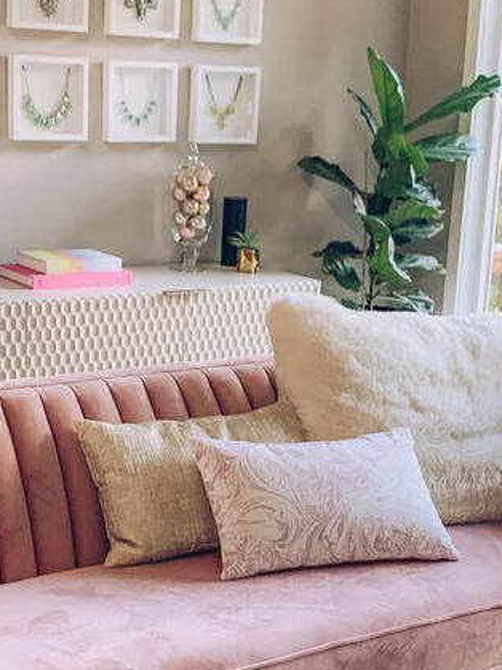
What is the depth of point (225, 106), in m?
4.020
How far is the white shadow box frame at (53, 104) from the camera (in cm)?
368.2
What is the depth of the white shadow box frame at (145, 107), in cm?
385.9
